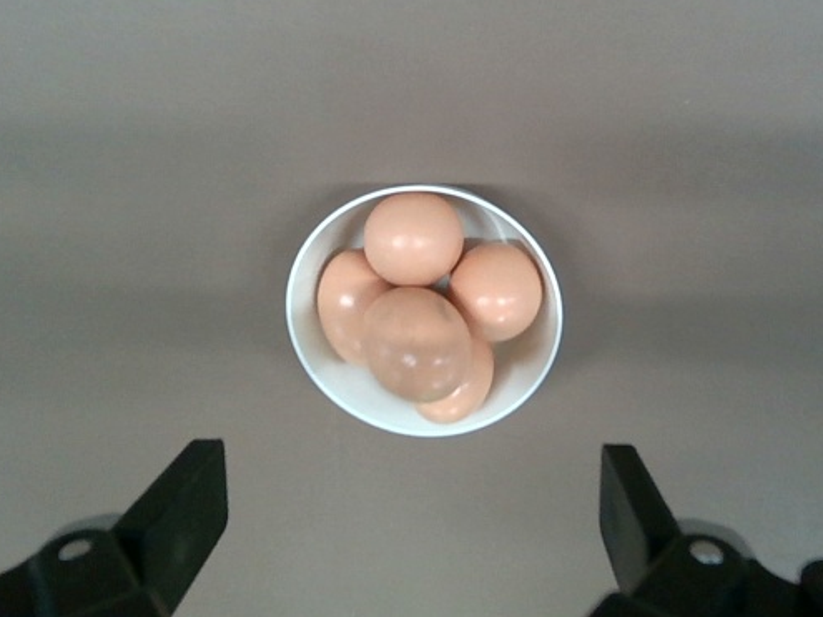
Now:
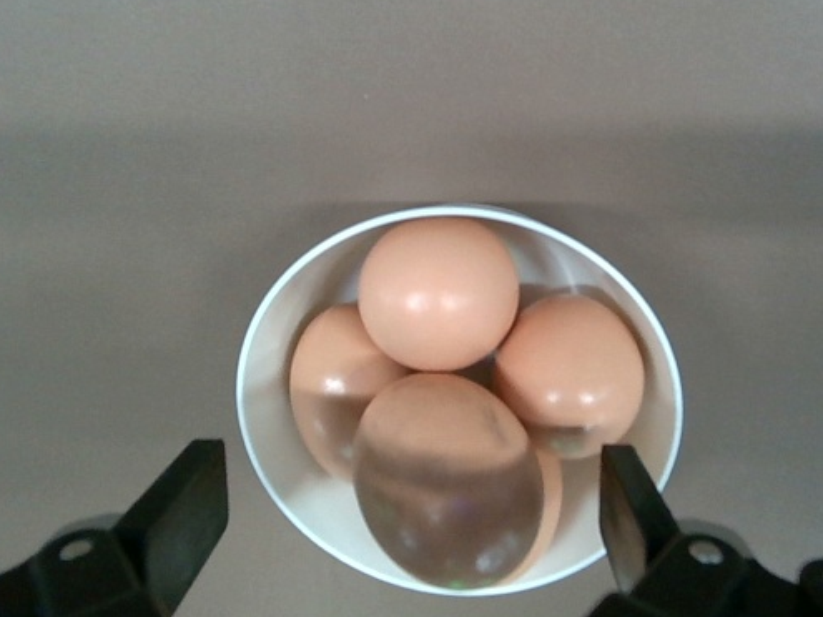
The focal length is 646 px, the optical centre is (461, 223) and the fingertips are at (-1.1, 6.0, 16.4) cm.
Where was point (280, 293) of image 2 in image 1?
[313, 242]
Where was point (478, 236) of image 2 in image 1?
[439, 205]
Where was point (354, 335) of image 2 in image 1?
[361, 267]
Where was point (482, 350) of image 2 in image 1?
[440, 273]
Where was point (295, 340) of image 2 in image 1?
[321, 270]
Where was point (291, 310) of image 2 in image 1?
[319, 252]
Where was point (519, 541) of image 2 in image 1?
[458, 378]
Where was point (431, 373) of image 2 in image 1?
[408, 287]
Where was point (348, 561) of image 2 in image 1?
[356, 411]
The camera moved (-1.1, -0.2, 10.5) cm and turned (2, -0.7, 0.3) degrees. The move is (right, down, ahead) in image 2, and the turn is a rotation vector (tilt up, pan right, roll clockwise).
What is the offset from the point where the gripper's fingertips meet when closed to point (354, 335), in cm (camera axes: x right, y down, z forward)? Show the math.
In image 1: (361, 267)
Lens distortion: small
Without the rotation = (361, 267) rotated by (-2, 0.7, -0.3) degrees = (369, 290)
Shift in y = 290 - 335 = -45 px
Pixels from centre = 290 - 223 = 67 px
Depth = (focal length * move down - pixels from centre * move ahead) / shift = (646 * (-0.2) - 67 * 10.5) / (-45) = (-129.2 - 703.5) / (-45) = -832.7 / (-45) = 18.5 cm
Right of the camera = (x - centre x) * depth / focal length = (354 - 461) * 18.5 / 646 = -3.1 cm
Down from the camera = (y - centre y) * depth / focal length = (335 - 223) * 18.5 / 646 = 3.2 cm
From the fingertips = (right, down, depth) - fingertips = (-3.1, 3.2, 18.5) - (-1.1, 6.0, 16.4) = (-2.0, -2.8, 2.1) cm
Would the fingertips close on that exact spot? no
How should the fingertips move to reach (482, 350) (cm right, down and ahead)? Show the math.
In image 1: (440, 273)
Lens distortion: small
Without the rotation = (440, 273) rotated by (-2, 0.7, -0.3) degrees = (448, 296)
Shift in y = 296 - 350 = -54 px
Pixels from centre = 296 - 223 = 73 px
Depth = (focal length * move down - pixels from centre * move ahead) / shift = (646 * (-0.2) - 73 * 10.5) / (-54) = (-129.2 - 766.5) / (-54) = -895.7 / (-54) = 16.6 cm
Right of the camera = (x - centre x) * depth / focal length = (482 - 461) * 16.6 / 646 = 0.5 cm
Down from the camera = (y - centre y) * depth / focal length = (350 - 223) * 16.6 / 646 = 3.3 cm
From the fingertips = (right, down, depth) - fingertips = (0.5, 3.3, 16.6) - (-1.1, 6.0, 16.4) = (1.6, -2.7, 0.2) cm
Would the fingertips close on that exact spot? no
